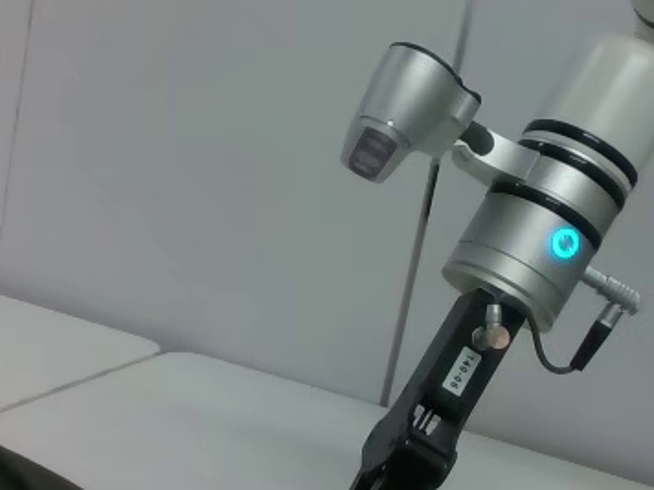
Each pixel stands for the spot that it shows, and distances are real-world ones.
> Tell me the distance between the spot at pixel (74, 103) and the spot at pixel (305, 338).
~272 mm
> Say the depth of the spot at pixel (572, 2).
Maybe 787 mm.
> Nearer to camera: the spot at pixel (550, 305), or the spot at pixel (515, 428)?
That would be the spot at pixel (550, 305).
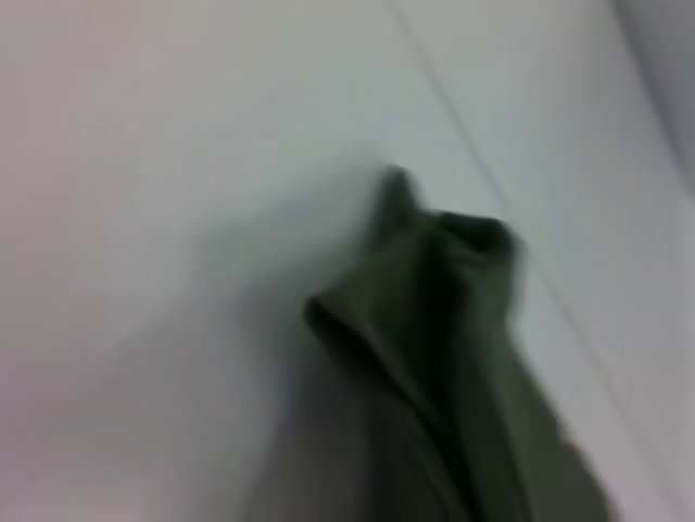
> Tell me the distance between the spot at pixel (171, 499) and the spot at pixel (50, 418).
~42 mm
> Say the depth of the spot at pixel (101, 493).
Maybe 170 mm.
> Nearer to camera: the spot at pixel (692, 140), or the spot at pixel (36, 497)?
That would be the spot at pixel (36, 497).
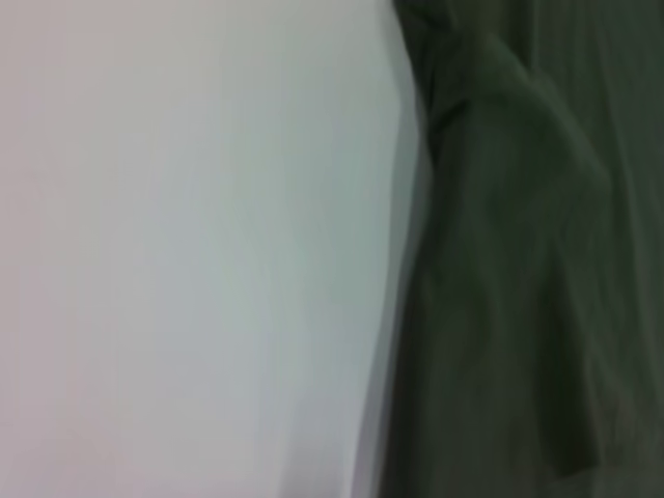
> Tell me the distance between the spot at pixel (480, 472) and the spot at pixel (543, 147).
~131 mm
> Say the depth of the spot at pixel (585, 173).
Maybe 276 mm.
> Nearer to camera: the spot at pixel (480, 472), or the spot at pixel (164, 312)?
That would be the spot at pixel (164, 312).
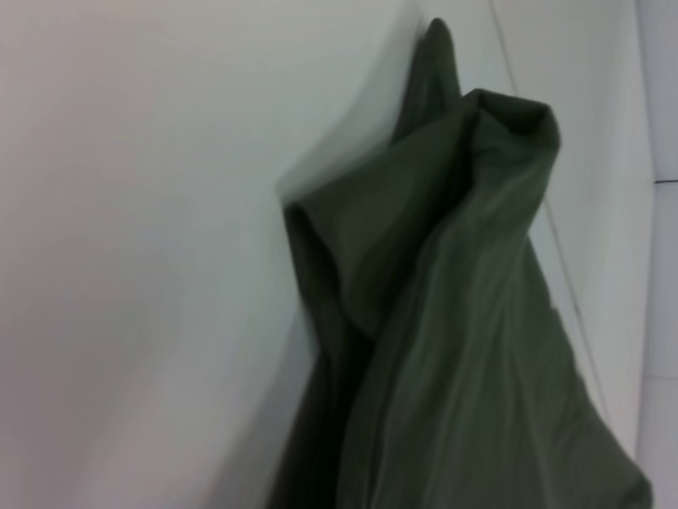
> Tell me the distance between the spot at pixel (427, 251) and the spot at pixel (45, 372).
~126 mm
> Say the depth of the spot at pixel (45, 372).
Maybe 120 mm.
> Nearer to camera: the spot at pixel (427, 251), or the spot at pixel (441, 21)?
That would be the spot at pixel (427, 251).
